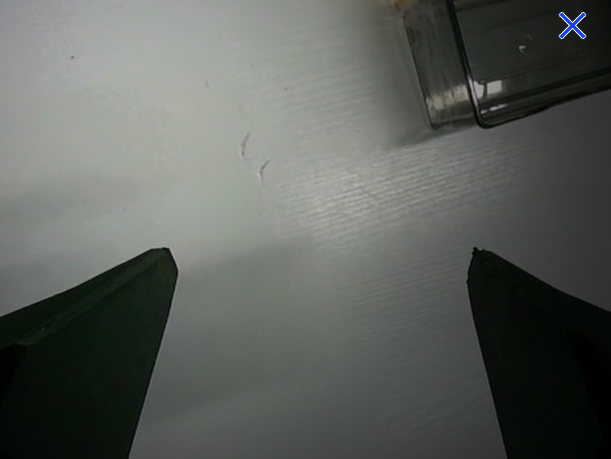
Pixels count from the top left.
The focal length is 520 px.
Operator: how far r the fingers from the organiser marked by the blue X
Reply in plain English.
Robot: Looks like 10.8 inches.
